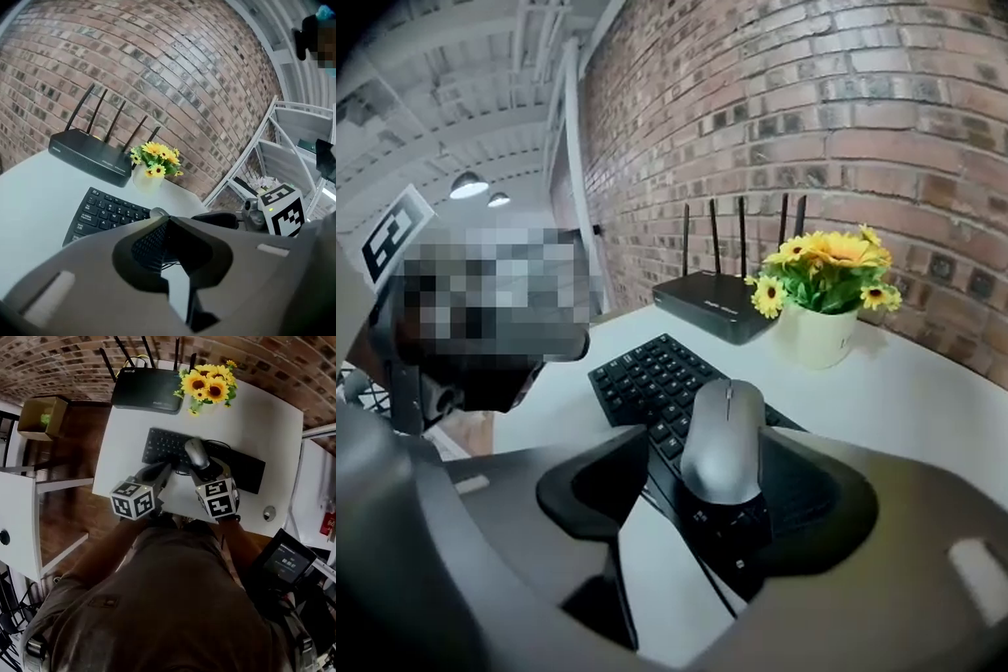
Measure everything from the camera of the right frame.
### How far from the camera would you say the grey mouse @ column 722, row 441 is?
Roughly 12.5 cm.

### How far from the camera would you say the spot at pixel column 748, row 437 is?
Roughly 12.2 cm.

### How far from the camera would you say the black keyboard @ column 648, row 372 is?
Roughly 23.4 cm.

